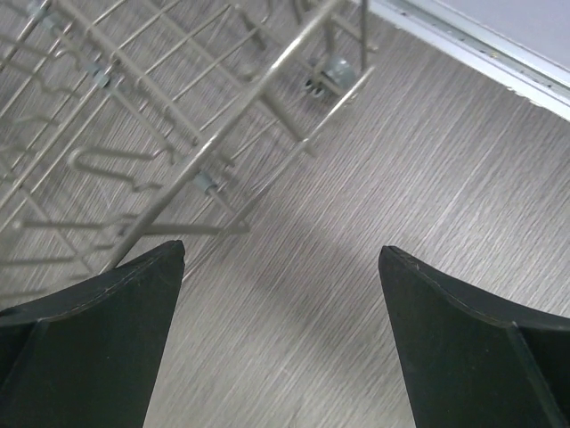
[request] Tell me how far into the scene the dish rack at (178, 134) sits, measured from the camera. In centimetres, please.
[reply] 28.7 centimetres
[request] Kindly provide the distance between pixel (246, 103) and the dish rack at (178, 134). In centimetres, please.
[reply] 6.2 centimetres
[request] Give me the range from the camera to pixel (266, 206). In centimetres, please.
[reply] 27.0 centimetres
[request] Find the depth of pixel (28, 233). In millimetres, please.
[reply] 312 millimetres
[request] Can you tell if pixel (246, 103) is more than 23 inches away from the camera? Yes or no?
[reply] no
